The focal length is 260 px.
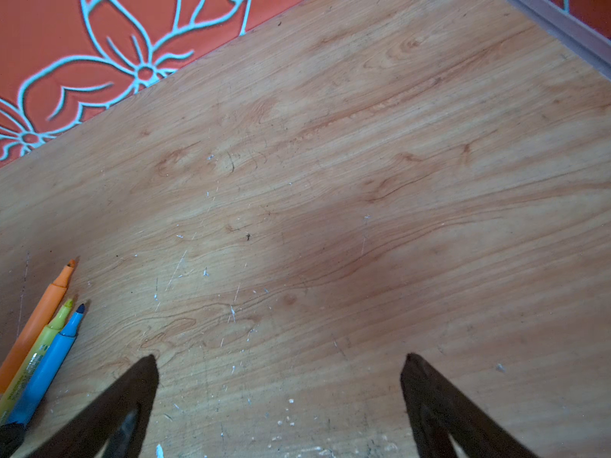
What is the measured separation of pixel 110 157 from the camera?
0.31 meters

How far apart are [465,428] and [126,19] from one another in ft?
1.56

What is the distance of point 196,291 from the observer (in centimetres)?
21.2

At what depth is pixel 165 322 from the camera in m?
0.21

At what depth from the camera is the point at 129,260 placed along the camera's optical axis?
0.789 ft

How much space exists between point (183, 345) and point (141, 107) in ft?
1.02

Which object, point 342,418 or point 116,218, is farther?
point 116,218

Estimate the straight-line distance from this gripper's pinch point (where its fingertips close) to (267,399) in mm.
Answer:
98

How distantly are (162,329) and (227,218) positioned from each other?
0.10m

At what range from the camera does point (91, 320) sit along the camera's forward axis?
0.740 ft

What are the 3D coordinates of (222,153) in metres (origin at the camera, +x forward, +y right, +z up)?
(0.265, -0.090, 0.076)

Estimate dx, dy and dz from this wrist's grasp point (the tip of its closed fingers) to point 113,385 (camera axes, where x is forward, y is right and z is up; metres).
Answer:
(-0.023, -0.046, 0.004)

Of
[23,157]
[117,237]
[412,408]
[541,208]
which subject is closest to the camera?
[412,408]

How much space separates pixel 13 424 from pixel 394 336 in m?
0.29

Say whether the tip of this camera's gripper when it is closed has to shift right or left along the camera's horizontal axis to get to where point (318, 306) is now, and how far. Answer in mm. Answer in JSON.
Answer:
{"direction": "right", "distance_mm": 19}

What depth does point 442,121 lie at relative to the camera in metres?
0.22

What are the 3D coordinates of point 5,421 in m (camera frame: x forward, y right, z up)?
(0.195, -0.252, -0.152)

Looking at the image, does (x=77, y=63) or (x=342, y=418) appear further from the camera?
(x=77, y=63)

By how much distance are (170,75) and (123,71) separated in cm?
8.2

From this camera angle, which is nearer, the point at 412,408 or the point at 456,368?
the point at 412,408

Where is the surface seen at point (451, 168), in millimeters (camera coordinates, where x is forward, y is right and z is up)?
(203, 108, 43)

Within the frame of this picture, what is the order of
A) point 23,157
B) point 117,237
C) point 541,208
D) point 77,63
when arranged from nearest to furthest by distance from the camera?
point 541,208
point 117,237
point 77,63
point 23,157

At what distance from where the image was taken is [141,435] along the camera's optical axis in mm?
80

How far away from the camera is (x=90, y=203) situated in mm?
286

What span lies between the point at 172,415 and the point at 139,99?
1.212 feet

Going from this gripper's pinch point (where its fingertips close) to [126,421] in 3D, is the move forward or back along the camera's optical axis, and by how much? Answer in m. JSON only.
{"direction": "back", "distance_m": 0.022}

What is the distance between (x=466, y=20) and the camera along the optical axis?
25.3cm
